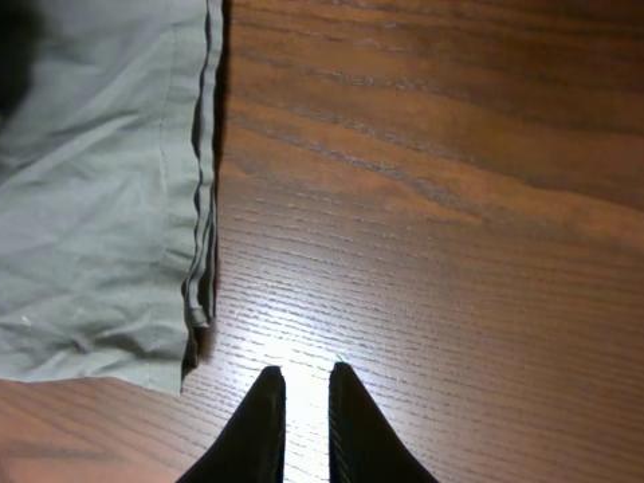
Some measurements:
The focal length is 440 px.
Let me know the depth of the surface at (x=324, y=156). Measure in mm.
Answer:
It's 205 mm away.
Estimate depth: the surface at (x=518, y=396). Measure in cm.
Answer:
The depth is 20.6 cm.
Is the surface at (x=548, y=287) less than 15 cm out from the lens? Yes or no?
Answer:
No
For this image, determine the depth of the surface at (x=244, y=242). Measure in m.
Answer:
I'd say 0.220 m.
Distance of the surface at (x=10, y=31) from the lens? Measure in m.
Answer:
The surface at (x=10, y=31) sits about 0.226 m away.
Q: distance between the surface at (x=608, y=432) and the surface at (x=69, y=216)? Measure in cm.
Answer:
Best guess: 29.2 cm.
